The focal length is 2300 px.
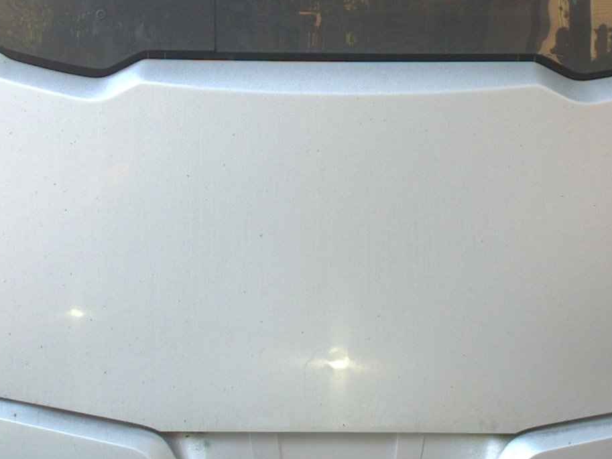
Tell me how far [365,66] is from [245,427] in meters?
1.03

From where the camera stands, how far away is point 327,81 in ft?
20.4

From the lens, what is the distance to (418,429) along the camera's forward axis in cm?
633

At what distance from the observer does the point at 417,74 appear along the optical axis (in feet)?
20.7

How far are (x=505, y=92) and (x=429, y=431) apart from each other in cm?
94

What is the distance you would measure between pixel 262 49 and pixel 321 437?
107cm

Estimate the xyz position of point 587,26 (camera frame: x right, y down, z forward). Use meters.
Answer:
(0.77, -0.55, 6.30)

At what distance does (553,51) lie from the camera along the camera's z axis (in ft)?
20.8

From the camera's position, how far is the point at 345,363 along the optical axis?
627cm

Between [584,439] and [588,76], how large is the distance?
1.00 metres

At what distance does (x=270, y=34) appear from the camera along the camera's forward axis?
20.6 feet

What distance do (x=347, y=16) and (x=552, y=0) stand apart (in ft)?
1.83

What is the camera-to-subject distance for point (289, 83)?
624 cm

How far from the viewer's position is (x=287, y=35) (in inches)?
247

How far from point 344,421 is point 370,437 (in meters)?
0.10

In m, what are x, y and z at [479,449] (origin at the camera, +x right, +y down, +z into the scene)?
(0.48, 0.60, 6.36)

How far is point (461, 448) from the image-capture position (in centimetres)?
633

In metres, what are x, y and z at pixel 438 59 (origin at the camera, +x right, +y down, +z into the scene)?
(0.36, -0.46, 6.26)
